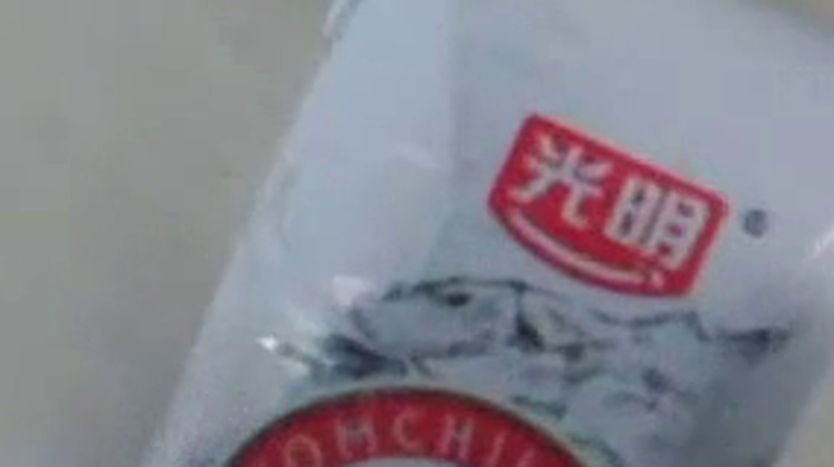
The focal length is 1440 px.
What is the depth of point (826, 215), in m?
0.11
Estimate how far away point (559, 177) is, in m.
0.11
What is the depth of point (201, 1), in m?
0.15
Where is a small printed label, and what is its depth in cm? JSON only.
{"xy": [609, 218], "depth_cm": 11.1}
